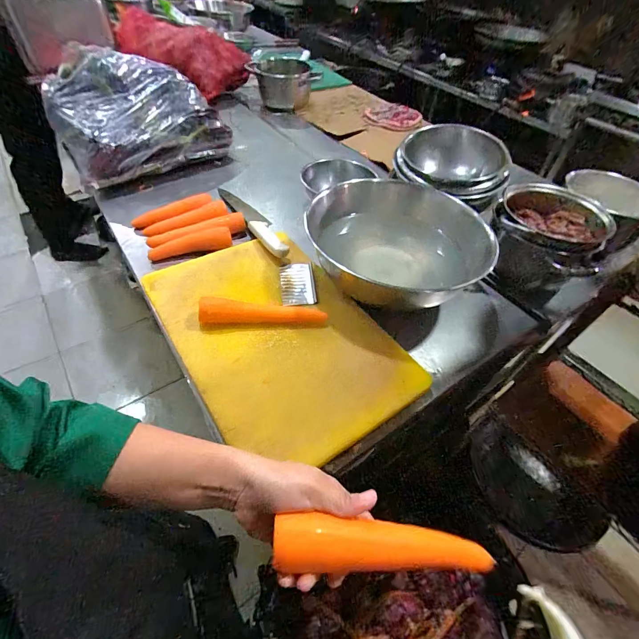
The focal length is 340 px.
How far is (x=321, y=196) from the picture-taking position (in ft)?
2.17

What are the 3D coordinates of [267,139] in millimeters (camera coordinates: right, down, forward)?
(-168, -583, 1111)

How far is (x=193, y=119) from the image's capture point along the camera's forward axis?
88.6 cm

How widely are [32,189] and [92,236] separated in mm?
530

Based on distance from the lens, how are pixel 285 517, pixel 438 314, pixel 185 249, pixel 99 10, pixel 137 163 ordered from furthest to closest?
pixel 99 10 > pixel 137 163 > pixel 185 249 > pixel 438 314 > pixel 285 517

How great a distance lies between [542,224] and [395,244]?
0.33 meters

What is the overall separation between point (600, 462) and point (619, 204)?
0.66 m

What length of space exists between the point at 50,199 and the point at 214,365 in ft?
7.57

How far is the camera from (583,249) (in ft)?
2.12

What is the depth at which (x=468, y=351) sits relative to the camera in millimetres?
607

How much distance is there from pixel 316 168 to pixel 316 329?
0.52 meters

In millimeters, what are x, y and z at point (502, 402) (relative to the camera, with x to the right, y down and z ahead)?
(696, 316, 1311)

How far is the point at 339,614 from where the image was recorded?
2.034ft

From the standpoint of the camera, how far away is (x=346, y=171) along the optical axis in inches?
34.92

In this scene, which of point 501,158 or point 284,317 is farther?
point 501,158

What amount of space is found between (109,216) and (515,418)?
147.7 centimetres

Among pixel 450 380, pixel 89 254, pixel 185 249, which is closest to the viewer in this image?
pixel 450 380

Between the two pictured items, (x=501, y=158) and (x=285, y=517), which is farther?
(x=501, y=158)

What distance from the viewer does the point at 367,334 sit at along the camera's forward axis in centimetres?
58.2

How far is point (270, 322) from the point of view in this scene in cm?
57.3

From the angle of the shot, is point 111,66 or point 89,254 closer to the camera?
point 111,66

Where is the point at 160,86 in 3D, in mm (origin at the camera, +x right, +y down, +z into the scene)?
(-418, -613, 904)

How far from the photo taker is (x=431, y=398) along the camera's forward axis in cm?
53.4
